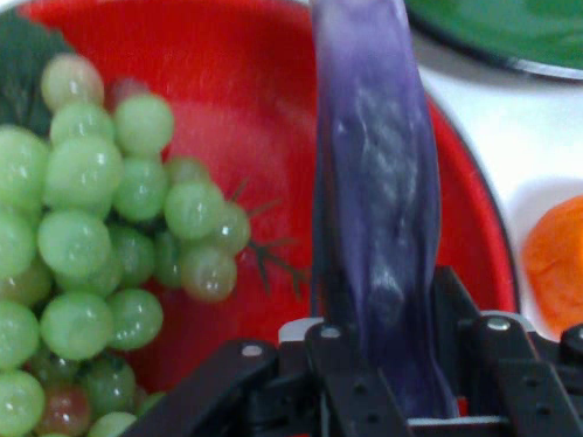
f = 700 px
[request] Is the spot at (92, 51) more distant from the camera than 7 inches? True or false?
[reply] true
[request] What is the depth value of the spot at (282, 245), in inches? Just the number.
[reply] 10.6
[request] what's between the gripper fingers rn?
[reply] a purple eggplant
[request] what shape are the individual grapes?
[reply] They're round, like small balls.
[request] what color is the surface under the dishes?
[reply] The dishes are on a white surface.
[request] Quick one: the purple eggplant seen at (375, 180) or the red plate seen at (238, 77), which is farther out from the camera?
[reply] red plate
